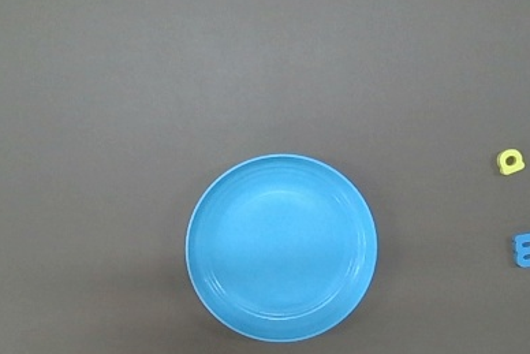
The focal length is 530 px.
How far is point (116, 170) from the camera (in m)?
0.560
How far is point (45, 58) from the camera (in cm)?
54.7
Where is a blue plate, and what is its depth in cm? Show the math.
Position in the image: (282, 237)
Opposite edges: (186, 248), (376, 248)
Apparent span = 376 - 186 = 190 px
Real span ≈ 19.5 cm
Distance from the camera = focal length × real span / apparent span = 530 × 19.5 / 190 = 54.4 cm
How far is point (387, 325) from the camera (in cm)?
57.8
